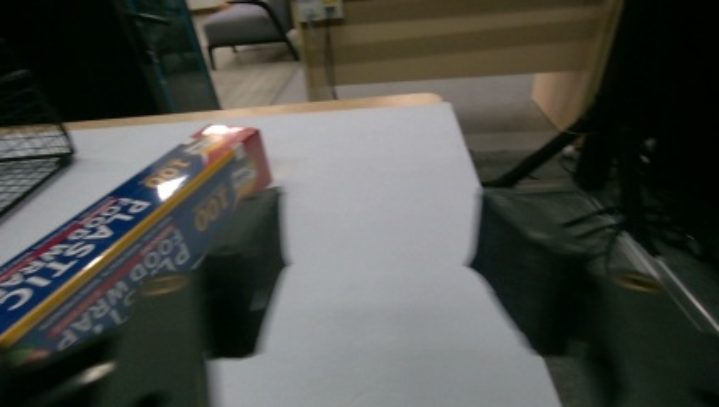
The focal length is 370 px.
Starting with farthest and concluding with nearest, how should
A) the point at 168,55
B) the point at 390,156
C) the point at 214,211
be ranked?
the point at 168,55 > the point at 390,156 > the point at 214,211

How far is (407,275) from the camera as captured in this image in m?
0.22

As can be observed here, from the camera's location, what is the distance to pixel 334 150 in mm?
369

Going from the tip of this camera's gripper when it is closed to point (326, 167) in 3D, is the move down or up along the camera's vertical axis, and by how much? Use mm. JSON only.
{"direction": "up", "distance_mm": 40}

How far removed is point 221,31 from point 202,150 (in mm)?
2102

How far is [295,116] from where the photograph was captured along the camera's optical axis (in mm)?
461

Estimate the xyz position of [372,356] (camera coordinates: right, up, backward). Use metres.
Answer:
(0.007, -0.077, -0.183)

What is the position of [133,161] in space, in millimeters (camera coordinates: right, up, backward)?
(-258, 47, -419)

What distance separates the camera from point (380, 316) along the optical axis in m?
0.20

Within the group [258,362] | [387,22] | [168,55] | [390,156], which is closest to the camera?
[258,362]

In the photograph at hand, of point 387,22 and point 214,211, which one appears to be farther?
point 387,22

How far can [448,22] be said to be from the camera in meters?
1.03

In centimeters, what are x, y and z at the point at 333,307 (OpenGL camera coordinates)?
(-1.5, -6.0, -21.1)

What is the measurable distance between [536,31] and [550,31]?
0.04 meters

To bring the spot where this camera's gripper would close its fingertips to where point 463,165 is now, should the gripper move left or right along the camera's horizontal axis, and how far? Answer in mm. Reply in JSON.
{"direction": "right", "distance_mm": 81}

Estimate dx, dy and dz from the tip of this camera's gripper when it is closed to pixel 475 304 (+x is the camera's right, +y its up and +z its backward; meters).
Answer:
(0.054, -0.048, -0.087)

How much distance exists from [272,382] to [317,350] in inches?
1.04

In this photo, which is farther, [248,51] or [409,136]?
[248,51]

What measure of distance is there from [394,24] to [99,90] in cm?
100.9

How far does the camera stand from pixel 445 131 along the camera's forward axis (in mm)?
370

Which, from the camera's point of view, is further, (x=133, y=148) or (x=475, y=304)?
(x=133, y=148)

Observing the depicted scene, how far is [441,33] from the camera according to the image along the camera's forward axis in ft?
3.43

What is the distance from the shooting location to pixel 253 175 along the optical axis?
0.31 metres

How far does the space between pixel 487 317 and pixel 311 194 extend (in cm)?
17.4

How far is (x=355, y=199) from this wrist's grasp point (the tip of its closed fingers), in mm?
184

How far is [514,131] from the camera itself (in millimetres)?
1321

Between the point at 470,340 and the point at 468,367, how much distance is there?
0.01 meters
